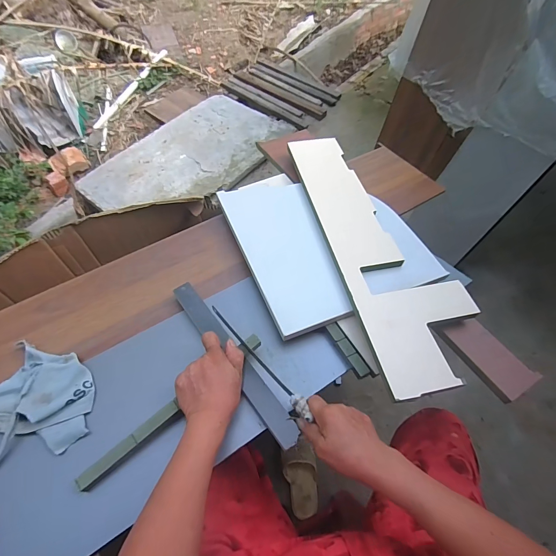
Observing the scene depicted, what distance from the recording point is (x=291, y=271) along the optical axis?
0.581m

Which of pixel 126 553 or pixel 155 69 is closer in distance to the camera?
pixel 126 553

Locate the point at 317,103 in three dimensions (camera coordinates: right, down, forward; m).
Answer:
(0.236, -1.041, 1.958)

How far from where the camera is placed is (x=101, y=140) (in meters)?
1.783

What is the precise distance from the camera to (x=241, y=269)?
624 millimetres

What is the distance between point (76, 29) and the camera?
2123 millimetres

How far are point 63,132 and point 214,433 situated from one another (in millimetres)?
1946

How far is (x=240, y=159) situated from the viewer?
1602 mm

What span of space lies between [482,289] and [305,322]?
115.4 cm

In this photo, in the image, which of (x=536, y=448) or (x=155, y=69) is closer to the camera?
(x=536, y=448)

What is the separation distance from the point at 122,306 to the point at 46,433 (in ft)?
0.712

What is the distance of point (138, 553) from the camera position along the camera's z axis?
0.281m

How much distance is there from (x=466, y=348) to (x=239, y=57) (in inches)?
99.39

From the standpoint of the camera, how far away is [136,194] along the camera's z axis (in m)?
1.455

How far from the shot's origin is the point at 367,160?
83.0cm

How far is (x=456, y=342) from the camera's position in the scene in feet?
1.695

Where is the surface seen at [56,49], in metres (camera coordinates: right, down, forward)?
(-1.430, -1.479, 2.116)

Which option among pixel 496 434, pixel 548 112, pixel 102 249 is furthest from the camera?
pixel 496 434

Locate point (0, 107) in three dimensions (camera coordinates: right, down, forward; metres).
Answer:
(-1.258, -0.776, 1.487)

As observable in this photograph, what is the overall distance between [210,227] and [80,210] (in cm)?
111.9

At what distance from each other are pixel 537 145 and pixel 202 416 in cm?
112.0

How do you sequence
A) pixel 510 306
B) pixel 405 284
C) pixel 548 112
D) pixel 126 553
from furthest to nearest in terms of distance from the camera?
pixel 510 306
pixel 548 112
pixel 405 284
pixel 126 553

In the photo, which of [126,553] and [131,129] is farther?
[131,129]
